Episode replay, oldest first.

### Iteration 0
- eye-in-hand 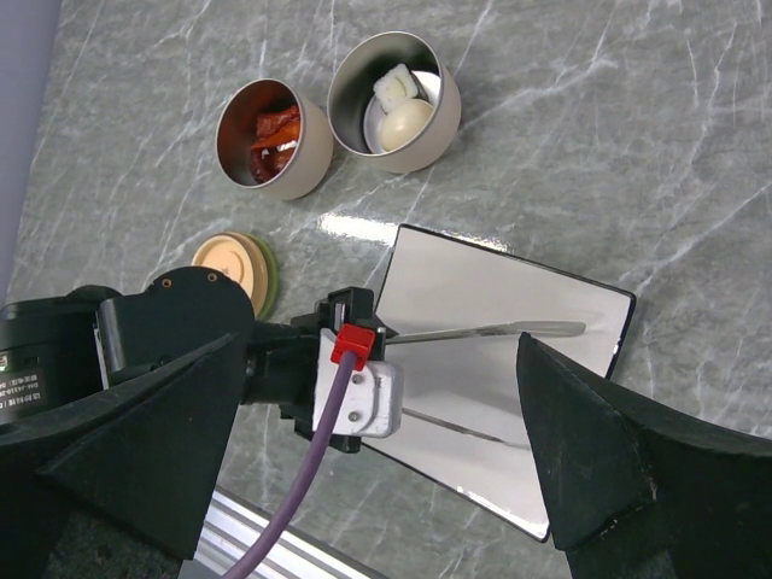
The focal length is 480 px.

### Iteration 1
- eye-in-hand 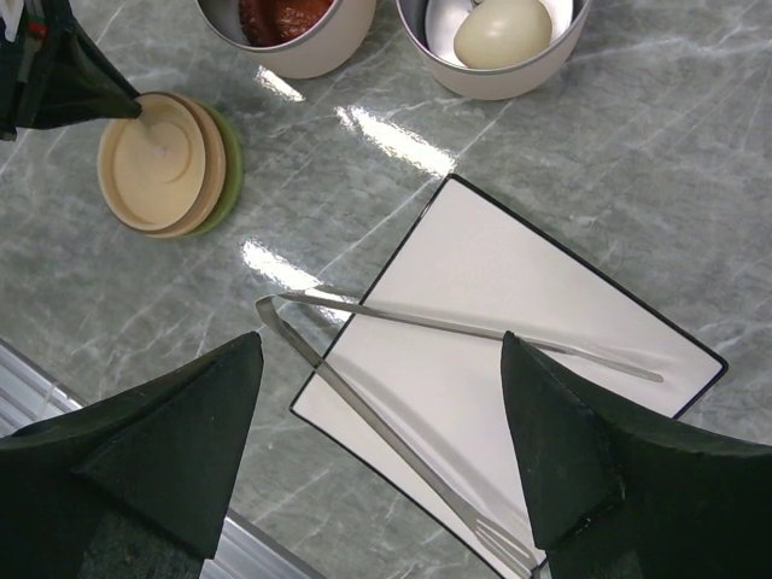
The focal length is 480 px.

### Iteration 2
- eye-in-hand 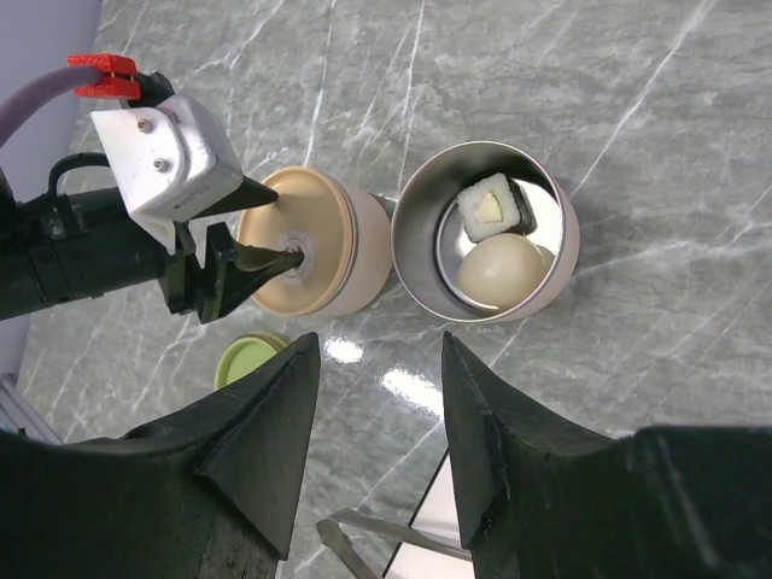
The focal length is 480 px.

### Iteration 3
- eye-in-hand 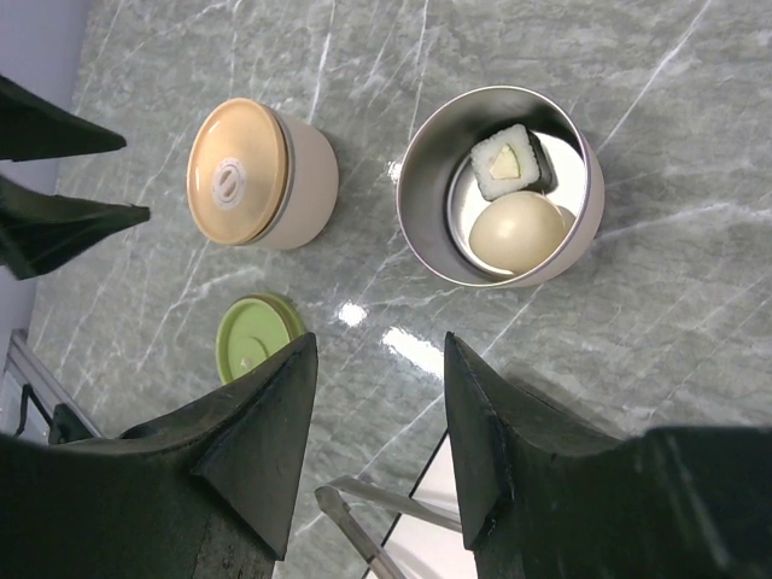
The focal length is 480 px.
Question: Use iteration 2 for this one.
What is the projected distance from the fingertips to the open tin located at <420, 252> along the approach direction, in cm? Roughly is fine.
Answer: About 16 centimeters along the axis.

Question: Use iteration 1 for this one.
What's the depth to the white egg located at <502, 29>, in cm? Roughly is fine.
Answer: I'd say 29 centimeters.

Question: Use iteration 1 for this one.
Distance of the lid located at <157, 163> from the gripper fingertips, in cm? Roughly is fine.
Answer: Close to 31 centimeters.

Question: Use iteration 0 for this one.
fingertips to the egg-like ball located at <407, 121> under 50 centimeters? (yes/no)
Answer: yes

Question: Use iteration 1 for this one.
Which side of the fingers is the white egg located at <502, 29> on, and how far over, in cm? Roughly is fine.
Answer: 7 centimeters right to line up with the white egg located at <502, 29>.

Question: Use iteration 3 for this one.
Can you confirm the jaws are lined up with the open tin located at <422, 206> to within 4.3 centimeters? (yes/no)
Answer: no

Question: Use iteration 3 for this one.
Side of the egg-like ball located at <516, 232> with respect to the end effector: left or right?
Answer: Confirmed: right.

